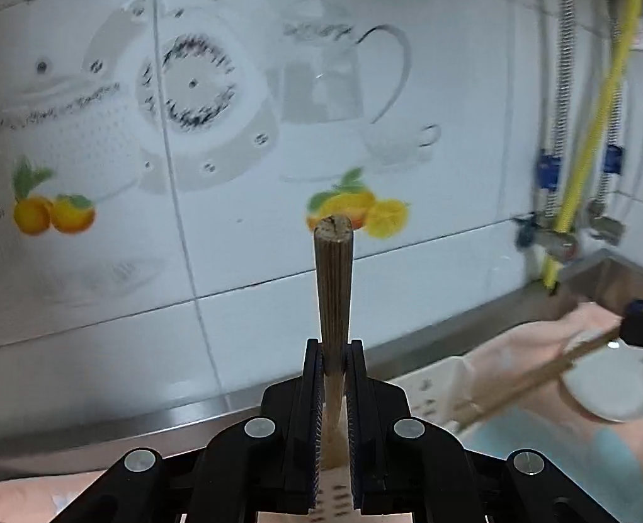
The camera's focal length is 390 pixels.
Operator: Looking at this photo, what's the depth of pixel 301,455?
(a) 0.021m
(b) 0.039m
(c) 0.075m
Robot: (c)
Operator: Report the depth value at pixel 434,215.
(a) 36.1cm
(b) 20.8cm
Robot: (a)
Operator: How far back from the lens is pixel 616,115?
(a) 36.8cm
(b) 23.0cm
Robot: (a)
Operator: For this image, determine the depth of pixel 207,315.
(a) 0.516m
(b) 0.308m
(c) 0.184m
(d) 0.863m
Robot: (b)
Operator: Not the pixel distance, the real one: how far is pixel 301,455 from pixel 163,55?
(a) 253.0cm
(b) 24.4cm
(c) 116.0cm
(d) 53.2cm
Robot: (b)
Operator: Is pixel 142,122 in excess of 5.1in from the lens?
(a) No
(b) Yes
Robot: (b)
